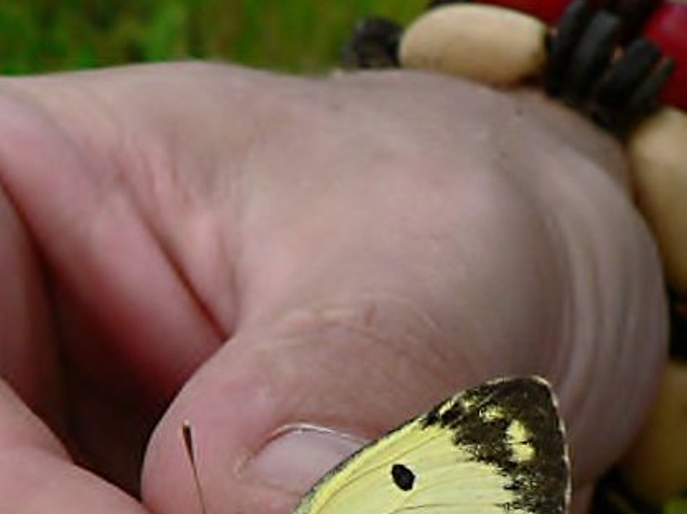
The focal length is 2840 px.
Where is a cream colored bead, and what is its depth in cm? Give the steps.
Position in the image: (476, 43)
Endpoints: (401, 40), (546, 50)
Size in pixels = sqrt((546 - 401)**2 + (50 - 40)**2) = 145 px
Physical size ~ 1.4 cm
Depth = focal length * physical size / size in pixels = 2840 * 1.4 / 145 = 27.4 cm
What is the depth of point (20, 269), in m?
0.236
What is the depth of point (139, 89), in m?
0.242
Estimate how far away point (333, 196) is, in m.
0.225
